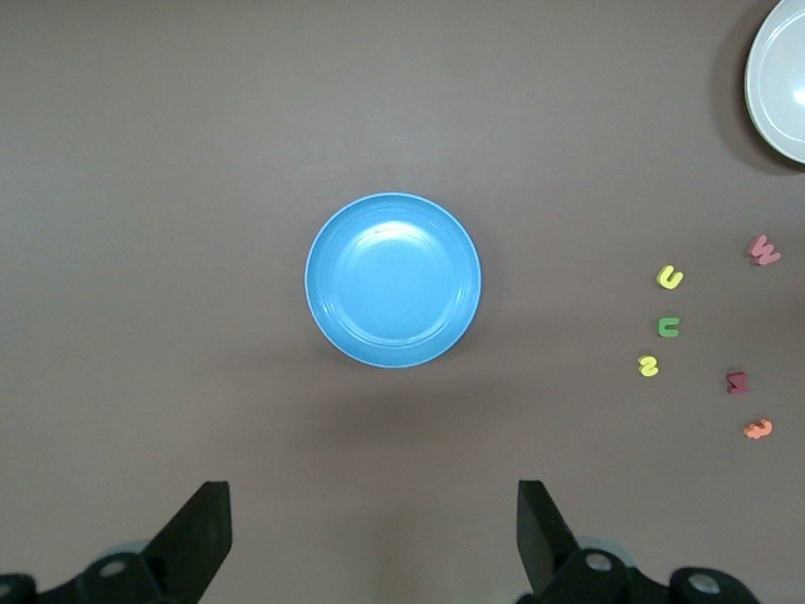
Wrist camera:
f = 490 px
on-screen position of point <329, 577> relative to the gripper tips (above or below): below
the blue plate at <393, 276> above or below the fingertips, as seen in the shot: above
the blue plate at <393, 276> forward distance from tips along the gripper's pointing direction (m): 0.409
